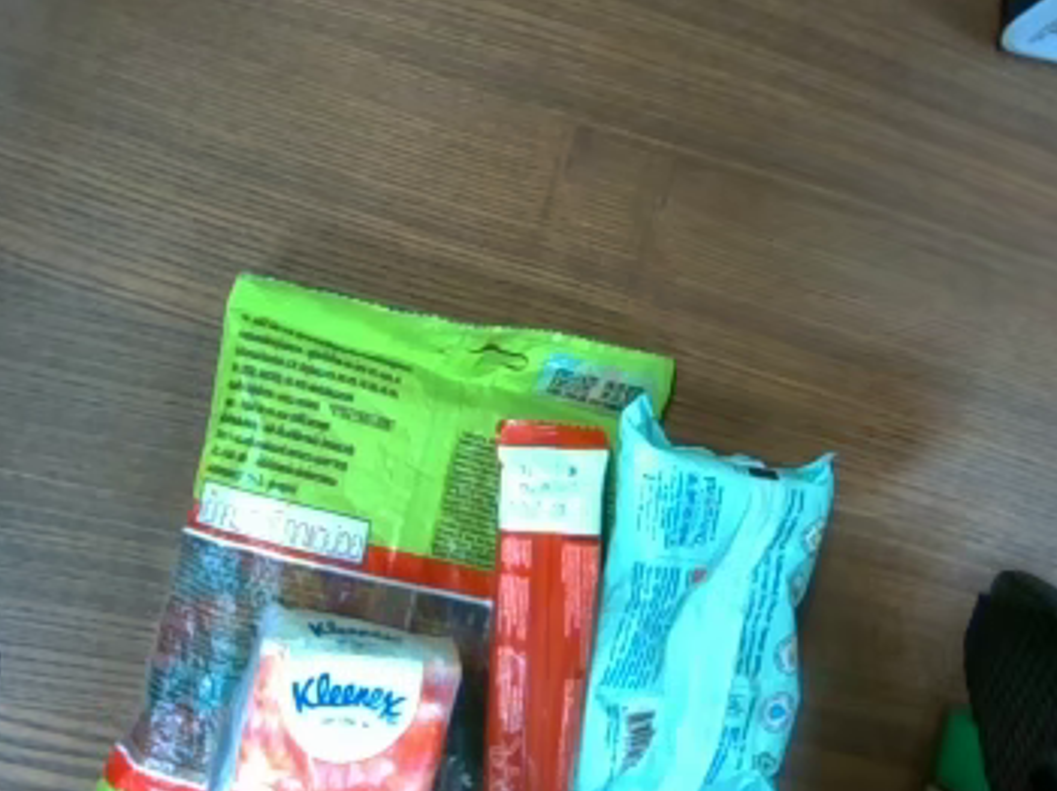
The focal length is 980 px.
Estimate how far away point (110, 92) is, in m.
0.298
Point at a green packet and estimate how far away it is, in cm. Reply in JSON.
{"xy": [366, 390], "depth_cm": 28.6}
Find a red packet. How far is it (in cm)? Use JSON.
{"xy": [554, 457], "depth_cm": 28.9}
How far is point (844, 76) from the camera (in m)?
0.355
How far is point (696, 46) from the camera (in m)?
0.343
